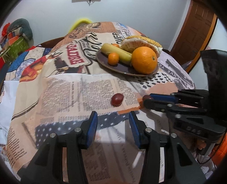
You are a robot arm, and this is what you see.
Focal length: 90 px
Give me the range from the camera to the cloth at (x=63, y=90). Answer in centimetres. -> 14.8 cm
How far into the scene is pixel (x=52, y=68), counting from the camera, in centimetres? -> 17.5 cm
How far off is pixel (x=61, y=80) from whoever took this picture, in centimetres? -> 15.8 cm
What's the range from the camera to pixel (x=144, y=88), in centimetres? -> 19.4 cm
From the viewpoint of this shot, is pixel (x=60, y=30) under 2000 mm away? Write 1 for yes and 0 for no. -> 1
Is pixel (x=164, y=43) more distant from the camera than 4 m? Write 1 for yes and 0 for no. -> 0
